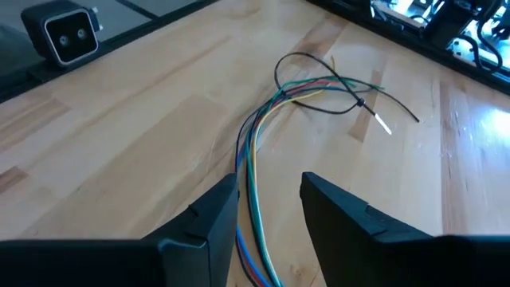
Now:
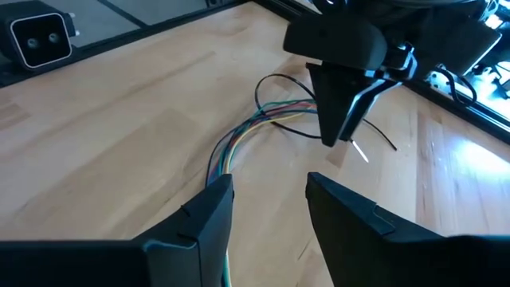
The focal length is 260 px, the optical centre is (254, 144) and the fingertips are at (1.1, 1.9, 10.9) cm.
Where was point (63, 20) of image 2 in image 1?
[88, 16]
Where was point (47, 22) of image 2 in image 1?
[75, 19]
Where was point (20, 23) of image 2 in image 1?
[52, 22]
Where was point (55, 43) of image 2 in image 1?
[83, 39]
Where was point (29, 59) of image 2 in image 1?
[62, 56]
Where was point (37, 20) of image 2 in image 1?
[67, 18]
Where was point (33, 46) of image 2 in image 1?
[65, 43]
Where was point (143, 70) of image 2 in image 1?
[165, 59]
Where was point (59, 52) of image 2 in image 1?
[87, 47]
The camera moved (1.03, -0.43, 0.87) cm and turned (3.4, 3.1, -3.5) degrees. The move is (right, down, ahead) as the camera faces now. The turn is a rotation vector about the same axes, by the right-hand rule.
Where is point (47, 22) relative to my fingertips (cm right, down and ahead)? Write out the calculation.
Match in image 1: (75, 19)
Lens distortion: small
Without the rotation = (75, 19) rotated by (-3.4, -3.1, 3.5) degrees = (67, 22)
Disparity in x = 67 - 47 = 20 px
Pixels from centre = 67 - 254 = -187 px
Depth = (focal length * move right - pixels from centre * move ahead) / disparity = (260 * 1.03 - (-187) * 0.87) / 20 = (267.8 - (-162.69)) / 20 = 430.49 / 20 = 21.5 cm
Right of the camera: about -17.4 cm
Down from the camera: about -10.2 cm
Offset = (right, down, depth) - fingertips = (-17.4, -10.2, 21.5) - (1.1, 1.9, 10.9) = (-18.5, -12.1, 10.6) cm
Is that point where the fingertips would close? no
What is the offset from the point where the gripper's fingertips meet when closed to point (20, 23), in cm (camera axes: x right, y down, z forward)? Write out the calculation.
Match in image 1: (52, 22)
Lens distortion: small
Without the rotation = (52, 22) rotated by (-3.4, -3.1, 3.5) degrees = (42, 23)
Disparity in x = 42 - 20 = 22 px
Pixels from centre = 42 - 254 = -212 px
Depth = (focal length * move right - pixels from centre * move ahead) / disparity = (260 * 1.03 - (-212) * 0.87) / 22 = (267.8 - (-184.44)) / 22 = 452.24 / 22 = 20.6 cm
Right of the camera: about -18.8 cm
Down from the camera: about -9.6 cm
Offset = (right, down, depth) - fingertips = (-18.8, -9.6, 20.6) - (1.1, 1.9, 10.9) = (-19.9, -11.5, 9.7) cm
Is that point where the fingertips would close? no
